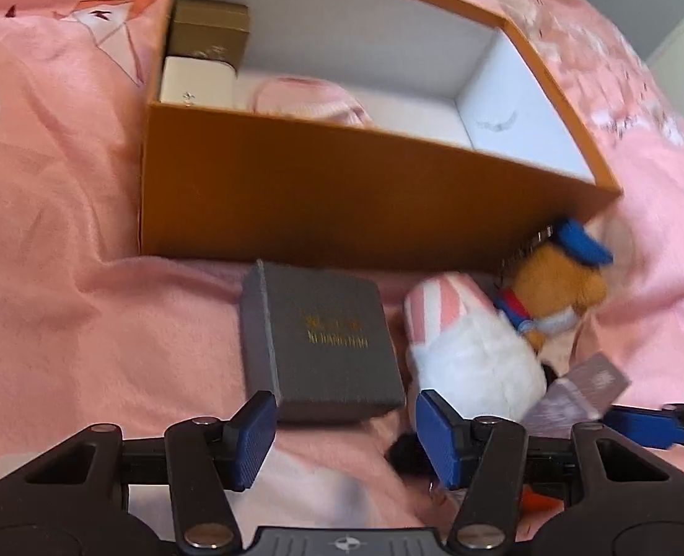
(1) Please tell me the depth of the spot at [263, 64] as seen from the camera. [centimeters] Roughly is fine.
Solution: Estimated at 38 cm.
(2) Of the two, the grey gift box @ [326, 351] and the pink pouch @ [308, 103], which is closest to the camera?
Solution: the grey gift box
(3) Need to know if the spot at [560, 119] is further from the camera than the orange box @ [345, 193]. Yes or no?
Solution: yes
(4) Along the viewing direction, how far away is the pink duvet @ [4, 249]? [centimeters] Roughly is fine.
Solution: 16 cm.
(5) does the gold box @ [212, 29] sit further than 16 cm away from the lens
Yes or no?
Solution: yes
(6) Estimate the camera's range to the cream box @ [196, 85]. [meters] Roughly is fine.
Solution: 0.30 m.
